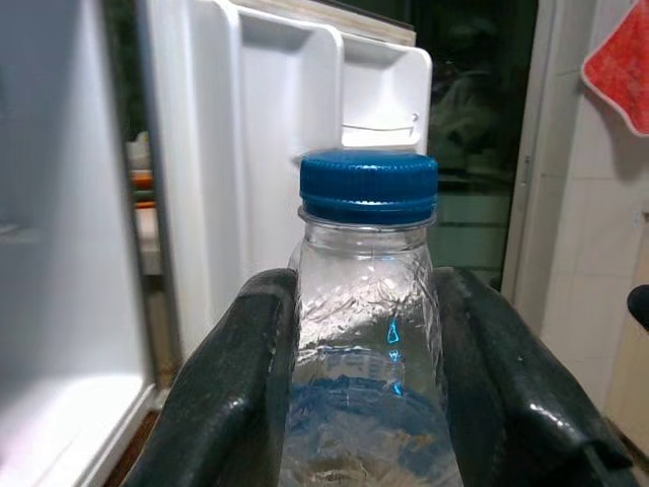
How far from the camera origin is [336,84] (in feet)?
1.43

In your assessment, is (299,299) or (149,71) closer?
(299,299)

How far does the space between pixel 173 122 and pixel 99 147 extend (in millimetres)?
76

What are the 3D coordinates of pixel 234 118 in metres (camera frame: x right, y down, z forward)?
(-0.085, -0.118, 0.381)

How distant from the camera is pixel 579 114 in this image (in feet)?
3.01

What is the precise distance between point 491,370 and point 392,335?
2.7cm

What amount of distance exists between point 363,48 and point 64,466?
50.2cm

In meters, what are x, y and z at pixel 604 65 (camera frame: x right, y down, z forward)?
(0.579, -0.376, 0.851)

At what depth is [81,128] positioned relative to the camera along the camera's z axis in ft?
1.22

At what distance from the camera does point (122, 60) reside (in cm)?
37.0

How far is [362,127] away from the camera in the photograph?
0.54 m

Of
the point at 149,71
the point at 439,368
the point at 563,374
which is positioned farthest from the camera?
the point at 149,71

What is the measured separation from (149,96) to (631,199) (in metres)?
1.05

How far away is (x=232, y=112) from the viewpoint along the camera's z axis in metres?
0.38

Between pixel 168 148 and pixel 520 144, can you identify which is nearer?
pixel 168 148

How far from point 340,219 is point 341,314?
2.2 centimetres

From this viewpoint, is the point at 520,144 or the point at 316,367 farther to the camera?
the point at 520,144

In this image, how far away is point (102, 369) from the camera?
42.6 cm

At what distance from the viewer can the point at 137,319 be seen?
415 mm

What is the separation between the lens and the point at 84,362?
428mm

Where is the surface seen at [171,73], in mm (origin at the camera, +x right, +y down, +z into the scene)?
(-137, -153, 365)

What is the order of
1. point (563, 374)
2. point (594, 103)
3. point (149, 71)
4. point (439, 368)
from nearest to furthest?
point (563, 374), point (439, 368), point (149, 71), point (594, 103)

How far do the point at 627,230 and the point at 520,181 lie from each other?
0.877ft
